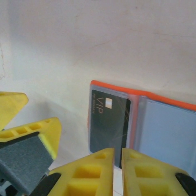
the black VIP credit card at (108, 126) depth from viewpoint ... 18.7 centimeters.
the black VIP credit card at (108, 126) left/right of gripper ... Left.
